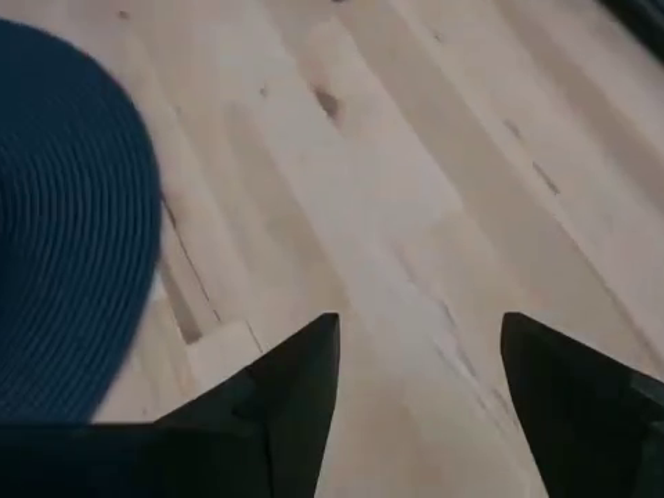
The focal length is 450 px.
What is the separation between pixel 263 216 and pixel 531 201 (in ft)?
0.53

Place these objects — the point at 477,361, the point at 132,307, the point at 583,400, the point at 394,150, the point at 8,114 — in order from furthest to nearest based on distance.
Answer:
the point at 8,114, the point at 394,150, the point at 132,307, the point at 477,361, the point at 583,400

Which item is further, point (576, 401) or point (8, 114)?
point (8, 114)

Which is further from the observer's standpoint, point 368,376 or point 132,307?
point 132,307

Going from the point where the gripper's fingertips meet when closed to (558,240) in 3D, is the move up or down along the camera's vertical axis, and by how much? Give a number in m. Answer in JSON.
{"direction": "up", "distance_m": 0.024}

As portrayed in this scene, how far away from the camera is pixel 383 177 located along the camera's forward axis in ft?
0.90

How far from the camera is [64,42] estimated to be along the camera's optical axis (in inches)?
13.15

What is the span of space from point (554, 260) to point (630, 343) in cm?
5.8

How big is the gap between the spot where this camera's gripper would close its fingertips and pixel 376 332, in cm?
13.3

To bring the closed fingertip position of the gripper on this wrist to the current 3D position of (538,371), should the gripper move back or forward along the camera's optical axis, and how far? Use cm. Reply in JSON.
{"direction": "back", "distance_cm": 2.5}

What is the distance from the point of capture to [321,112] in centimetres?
29.7

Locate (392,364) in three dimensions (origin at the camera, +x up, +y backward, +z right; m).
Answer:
(-0.060, -0.230, 0.032)

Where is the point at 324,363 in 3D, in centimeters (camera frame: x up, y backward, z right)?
(-2.2, -8.5, -0.1)

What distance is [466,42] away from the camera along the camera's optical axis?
0.31m

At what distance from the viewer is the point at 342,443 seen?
218 millimetres

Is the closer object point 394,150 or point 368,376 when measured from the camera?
point 368,376

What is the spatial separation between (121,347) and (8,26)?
26.1 cm

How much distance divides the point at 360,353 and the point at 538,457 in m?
0.15

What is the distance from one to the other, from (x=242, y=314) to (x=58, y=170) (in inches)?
5.99

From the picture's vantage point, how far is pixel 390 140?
284 millimetres

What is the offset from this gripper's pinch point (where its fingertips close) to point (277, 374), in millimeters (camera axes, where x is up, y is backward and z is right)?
(-1, 35, -30)

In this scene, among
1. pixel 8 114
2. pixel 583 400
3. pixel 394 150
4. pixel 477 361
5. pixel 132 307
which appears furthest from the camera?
pixel 8 114

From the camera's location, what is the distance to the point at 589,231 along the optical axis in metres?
0.25

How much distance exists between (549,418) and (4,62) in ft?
1.30

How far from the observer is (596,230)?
0.25 metres

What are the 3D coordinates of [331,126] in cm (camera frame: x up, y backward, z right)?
(7.9, -29.2, 0.0)

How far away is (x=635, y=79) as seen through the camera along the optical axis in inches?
11.36
